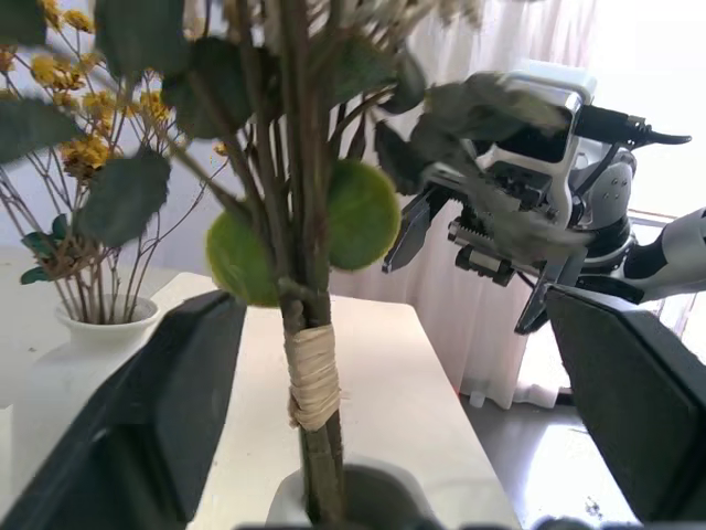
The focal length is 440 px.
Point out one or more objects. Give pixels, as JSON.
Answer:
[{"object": "bright curtain", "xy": [485, 287]}]

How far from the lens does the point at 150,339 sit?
7.4 cm

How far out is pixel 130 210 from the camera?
115 mm

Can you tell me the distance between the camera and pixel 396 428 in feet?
1.390

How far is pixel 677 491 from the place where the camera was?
0.210 ft

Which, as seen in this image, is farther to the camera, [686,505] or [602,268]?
[602,268]

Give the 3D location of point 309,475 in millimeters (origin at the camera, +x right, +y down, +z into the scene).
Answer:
(-14, 66, 138)

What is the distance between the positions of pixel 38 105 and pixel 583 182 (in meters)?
0.292

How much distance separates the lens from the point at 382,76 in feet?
0.362

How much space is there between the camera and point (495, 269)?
257 millimetres

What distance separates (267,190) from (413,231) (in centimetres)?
15.8

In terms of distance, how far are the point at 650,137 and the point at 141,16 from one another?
232mm

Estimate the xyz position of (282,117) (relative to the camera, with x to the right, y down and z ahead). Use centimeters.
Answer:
(-1.7, -3.7, 10.6)

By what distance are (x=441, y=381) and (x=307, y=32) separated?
0.489 m

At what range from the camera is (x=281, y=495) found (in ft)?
0.492

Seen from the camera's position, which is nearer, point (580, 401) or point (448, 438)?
point (580, 401)

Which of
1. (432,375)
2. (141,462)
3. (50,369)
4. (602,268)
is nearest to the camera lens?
(141,462)

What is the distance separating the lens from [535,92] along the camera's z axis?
217 millimetres
